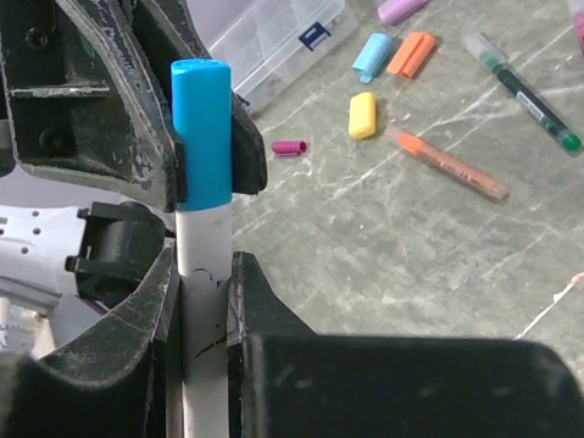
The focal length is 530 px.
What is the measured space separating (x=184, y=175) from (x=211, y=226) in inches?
0.52

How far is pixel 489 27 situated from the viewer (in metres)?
0.437

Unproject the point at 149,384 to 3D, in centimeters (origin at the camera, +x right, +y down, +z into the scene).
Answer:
(-2.0, 2.3, 7.4)

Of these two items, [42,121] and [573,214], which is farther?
[573,214]

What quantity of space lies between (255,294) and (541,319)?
271 millimetres

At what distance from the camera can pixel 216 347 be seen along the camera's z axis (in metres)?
0.124

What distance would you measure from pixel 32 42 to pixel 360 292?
321mm

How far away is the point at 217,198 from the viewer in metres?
0.112

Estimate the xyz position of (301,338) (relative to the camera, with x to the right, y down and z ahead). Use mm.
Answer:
(1, 9, 39)

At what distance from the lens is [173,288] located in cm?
11.1

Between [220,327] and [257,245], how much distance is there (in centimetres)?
39.8

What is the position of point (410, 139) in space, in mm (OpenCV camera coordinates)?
(94, -64, 436)

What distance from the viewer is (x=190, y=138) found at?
107 mm

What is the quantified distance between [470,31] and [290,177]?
0.204 metres

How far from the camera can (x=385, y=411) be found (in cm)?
3.3

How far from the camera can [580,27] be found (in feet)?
1.229

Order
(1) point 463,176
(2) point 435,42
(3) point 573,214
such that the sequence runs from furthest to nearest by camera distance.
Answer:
1. (2) point 435,42
2. (1) point 463,176
3. (3) point 573,214

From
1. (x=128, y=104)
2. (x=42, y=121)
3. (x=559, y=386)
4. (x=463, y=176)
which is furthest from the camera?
(x=463, y=176)

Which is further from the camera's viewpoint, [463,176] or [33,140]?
[463,176]

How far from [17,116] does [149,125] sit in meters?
0.064

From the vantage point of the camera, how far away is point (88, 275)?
16.07 inches

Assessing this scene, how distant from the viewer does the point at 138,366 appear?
6.8 centimetres

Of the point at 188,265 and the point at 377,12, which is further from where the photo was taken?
the point at 377,12
